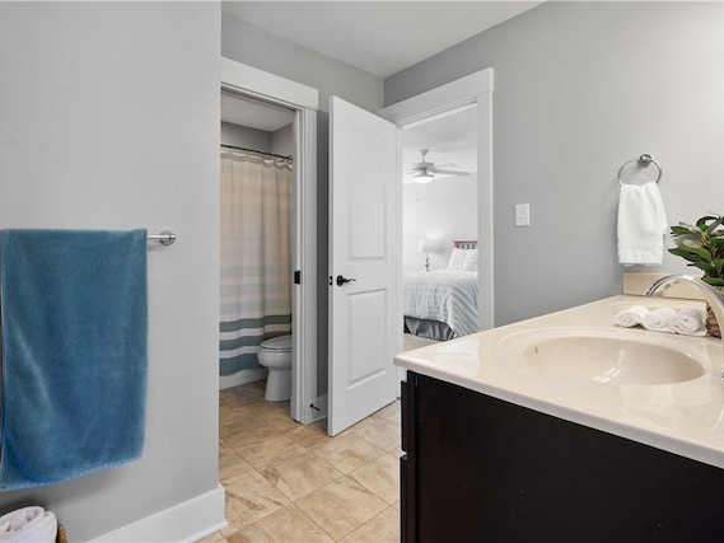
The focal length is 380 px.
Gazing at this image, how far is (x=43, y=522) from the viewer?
99 cm

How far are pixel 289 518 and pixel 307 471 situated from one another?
0.34m

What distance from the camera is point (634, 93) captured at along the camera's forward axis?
1764 millimetres

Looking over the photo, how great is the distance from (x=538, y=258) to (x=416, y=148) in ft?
10.7

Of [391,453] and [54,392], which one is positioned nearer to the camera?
[54,392]

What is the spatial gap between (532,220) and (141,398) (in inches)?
77.1

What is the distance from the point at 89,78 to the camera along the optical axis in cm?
116

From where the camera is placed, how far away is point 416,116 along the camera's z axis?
2.61 m

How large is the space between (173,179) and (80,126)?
30cm

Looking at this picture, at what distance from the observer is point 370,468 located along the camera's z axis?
189cm

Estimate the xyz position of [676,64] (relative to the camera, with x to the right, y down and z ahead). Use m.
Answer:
(1.30, -0.86, 1.66)

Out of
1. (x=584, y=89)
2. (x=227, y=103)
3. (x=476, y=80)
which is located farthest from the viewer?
(x=227, y=103)

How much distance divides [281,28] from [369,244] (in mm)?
1365

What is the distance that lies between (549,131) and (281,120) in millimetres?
2419

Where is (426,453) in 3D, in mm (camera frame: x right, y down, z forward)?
(119, 338, 721)

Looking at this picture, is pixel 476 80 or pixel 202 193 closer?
pixel 202 193

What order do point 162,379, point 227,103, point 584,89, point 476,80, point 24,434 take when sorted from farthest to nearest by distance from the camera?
point 227,103
point 476,80
point 584,89
point 162,379
point 24,434

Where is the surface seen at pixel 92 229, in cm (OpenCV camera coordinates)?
(-84, -13, 117)

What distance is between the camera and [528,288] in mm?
2108

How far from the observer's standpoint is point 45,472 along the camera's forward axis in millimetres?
1044

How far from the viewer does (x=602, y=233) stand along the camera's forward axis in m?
1.85

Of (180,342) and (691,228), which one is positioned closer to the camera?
(691,228)

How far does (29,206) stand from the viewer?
1.07m
